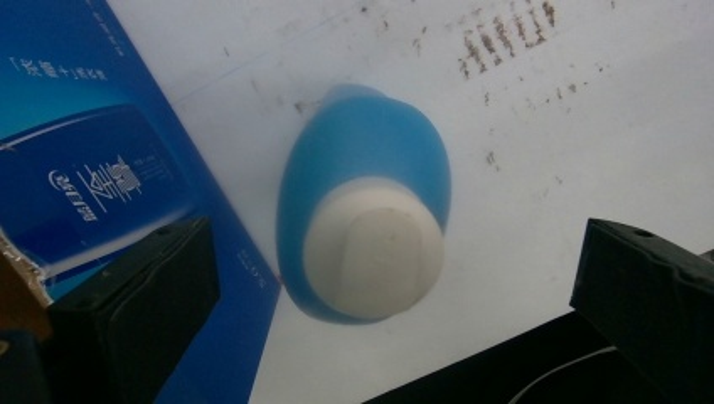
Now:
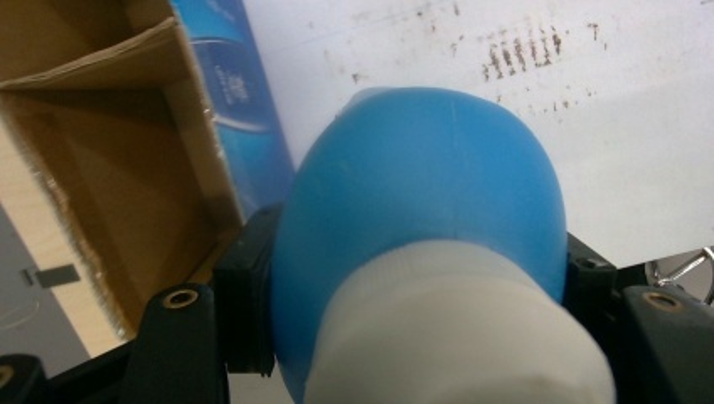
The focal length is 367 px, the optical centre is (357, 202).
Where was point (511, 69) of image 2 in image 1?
[495, 58]
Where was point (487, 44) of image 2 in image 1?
[459, 32]
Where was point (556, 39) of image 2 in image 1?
[547, 8]
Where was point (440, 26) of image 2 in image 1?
[394, 20]
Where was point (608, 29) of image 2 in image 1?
out of view
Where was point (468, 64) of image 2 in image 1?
[440, 62]
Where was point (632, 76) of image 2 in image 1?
[652, 35]
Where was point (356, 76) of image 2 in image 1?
[299, 105]
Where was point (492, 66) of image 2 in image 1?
[471, 58]
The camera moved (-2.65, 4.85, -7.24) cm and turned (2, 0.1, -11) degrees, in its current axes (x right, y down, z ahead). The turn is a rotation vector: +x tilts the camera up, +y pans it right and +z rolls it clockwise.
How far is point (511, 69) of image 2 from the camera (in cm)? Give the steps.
Same point in image 1: (495, 58)
Lens distortion: small
With the camera's turn undone = (495, 58) rotated by (-2, -0.1, 11) degrees = (516, 101)
Parallax in y = 101 − 69 = 32 px
Pixels from centre = 101 − 202 = -101 px
Depth = (focal length × move down − pixels from centre × move ahead) / parallax = (367 × 4.85 − (-101) × (-7.24)) / 32 = (1779.95 − 731.24) / 32 = 1048.71 / 32 = 32.8 cm
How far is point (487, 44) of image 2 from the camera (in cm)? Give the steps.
Same point in image 1: (459, 32)
Lens distortion: small
With the camera's turn undone = (459, 32) rotated by (-2, -0.1, 11) degrees = (486, 69)
Parallax in y = 69 − 44 = 25 px
Pixels from centre = 69 − 202 = -133 px
Depth = (focal length × move down − pixels from centre × move ahead) / parallax = (367 × 4.85 − (-133) × (-7.24)) / 25 = (1779.95 − 962.92) / 25 = 817.03 / 25 = 32.7 cm
